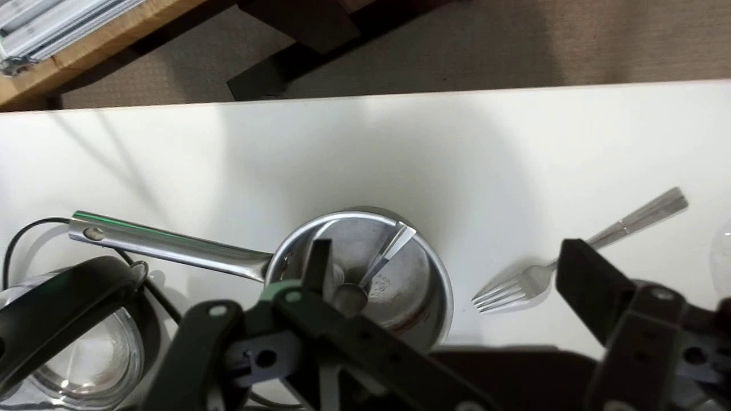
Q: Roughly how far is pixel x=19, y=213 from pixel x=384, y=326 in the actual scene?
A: 41.1 centimeters
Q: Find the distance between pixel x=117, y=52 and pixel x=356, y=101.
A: 27.4 centimeters
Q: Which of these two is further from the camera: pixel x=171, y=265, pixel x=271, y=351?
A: pixel x=171, y=265
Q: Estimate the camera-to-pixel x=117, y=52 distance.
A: 44.8 centimeters
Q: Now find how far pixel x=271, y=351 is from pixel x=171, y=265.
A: 38.5 centimeters
